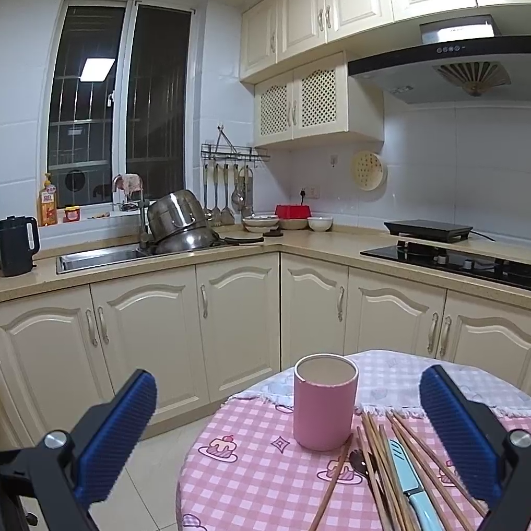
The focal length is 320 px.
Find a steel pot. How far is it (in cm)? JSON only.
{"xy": [178, 212], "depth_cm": 141.7}
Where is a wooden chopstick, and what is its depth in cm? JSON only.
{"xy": [343, 457], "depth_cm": 36.7}
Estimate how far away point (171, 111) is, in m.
1.635
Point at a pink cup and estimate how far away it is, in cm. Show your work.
Location: (320, 398)
Endpoints: (293, 401), (354, 403)
Size in pixels = sqrt((354 - 293)**2 + (403 - 401)**2) = 61 px
True size ~ 7.5 cm
Depth = focal length * true size / size in pixels = 320 * 7.5 / 61 = 39.3 cm
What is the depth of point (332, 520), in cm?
27.3
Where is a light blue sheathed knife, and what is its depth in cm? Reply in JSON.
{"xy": [430, 525], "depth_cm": 24.2}
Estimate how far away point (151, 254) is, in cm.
137.7
